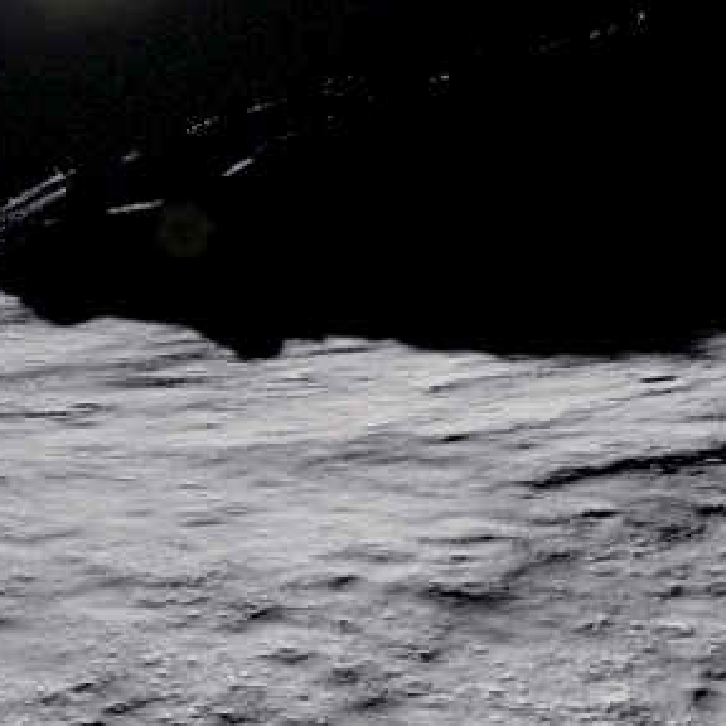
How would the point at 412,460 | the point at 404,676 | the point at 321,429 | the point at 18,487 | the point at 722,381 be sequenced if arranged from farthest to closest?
the point at 722,381 > the point at 321,429 > the point at 412,460 > the point at 18,487 > the point at 404,676

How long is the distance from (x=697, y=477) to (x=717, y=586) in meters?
3.65

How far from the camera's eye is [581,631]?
9553 millimetres

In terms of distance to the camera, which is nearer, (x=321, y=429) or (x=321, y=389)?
(x=321, y=429)

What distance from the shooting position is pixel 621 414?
17587 mm

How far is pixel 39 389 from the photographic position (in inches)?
879

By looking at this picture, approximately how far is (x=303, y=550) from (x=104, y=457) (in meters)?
6.31

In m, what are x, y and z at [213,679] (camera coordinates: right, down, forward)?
(-1.60, 3.30, 8.24)

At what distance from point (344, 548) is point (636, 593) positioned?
374cm

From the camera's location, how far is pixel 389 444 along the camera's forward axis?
53.9 ft

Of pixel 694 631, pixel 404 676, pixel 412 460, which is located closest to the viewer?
pixel 404 676

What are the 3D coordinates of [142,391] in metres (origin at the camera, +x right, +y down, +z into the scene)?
(-6.25, 0.86, 21.86)

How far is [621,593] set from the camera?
412 inches

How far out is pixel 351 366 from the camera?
23.7 meters

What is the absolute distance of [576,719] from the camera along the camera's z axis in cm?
796

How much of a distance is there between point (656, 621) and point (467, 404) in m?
9.50

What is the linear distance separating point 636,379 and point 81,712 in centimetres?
1547

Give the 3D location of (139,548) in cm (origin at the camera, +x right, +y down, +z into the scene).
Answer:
(-332, 276, 1148)

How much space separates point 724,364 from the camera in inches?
799

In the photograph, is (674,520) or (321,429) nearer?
(674,520)

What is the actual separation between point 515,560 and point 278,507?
3.91 meters

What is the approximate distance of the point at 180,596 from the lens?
10.0m

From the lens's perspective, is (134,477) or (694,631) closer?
(694,631)
